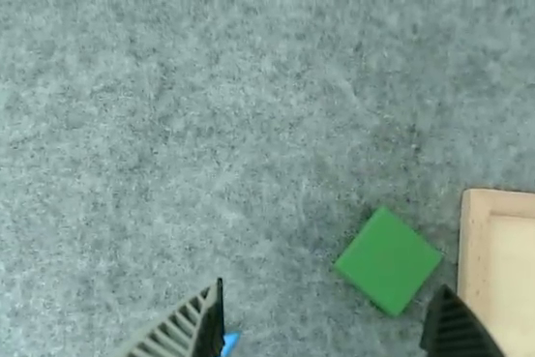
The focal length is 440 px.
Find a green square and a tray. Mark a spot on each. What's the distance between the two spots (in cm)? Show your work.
Green square: at (389, 258), depth ~ 17.9 cm
Tray: at (520, 291), depth ~ 18.0 cm
Offset across the image ~ 5.5 cm
Depth offset = 18.0 - 17.9 = 0.1 cm
Distance = sqrt(offset across the image**2 + depth offset**2) = sqrt(5.5**2 + 0.1**2) = 5.5 cm
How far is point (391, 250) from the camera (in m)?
0.179
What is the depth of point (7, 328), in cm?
17.7
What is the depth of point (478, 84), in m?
0.193
